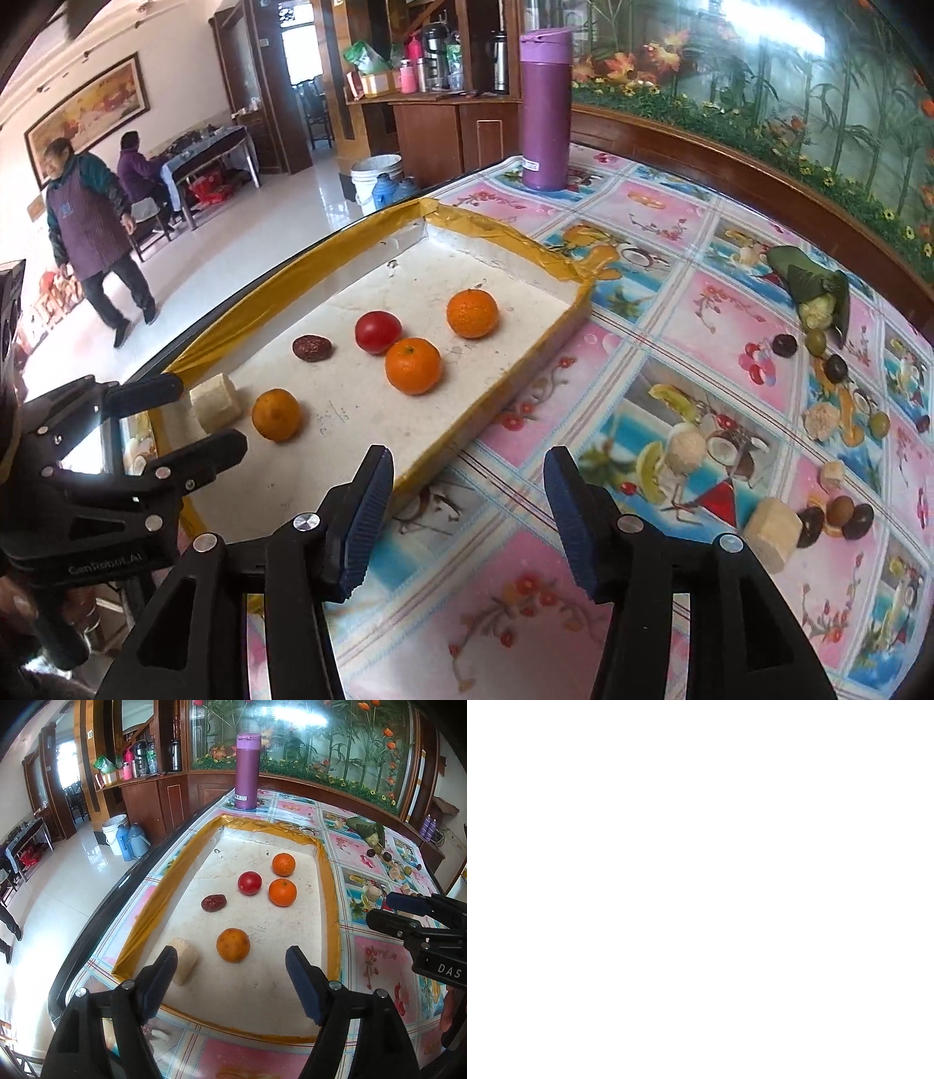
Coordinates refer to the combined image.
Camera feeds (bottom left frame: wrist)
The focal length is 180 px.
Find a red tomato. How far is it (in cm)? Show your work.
Location: (249, 882)
Opposite edges: (243, 894), (255, 871)
Size in pixels = sqrt((255 - 243)**2 + (894 - 871)**2) = 26 px
True size ~ 3.2 cm
Distance = focal length * true size / size in pixels = 180 * 3.2 / 26 = 22.2 cm
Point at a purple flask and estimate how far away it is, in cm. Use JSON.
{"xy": [247, 771], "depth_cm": 36.7}
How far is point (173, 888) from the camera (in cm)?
20.4
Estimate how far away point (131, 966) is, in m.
0.139
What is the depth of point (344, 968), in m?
0.164
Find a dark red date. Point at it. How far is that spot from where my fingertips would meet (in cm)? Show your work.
Where the fingertips would meet: at (230, 947), depth ~ 13.1 cm
Dark red date: at (213, 902), depth ~ 20.6 cm
Forward = object depth - fingertip depth = 20.6 - 13.1 = 7.5 cm
Right of the fingertips ~ -1.9 cm
Down from the fingertips ~ -3.3 cm
Total distance = sqrt(forward**2 + right**2 + down**2) = sqrt(7.5**2 + (-1.9)**2 + (-3.3)**2) = 8.4 cm
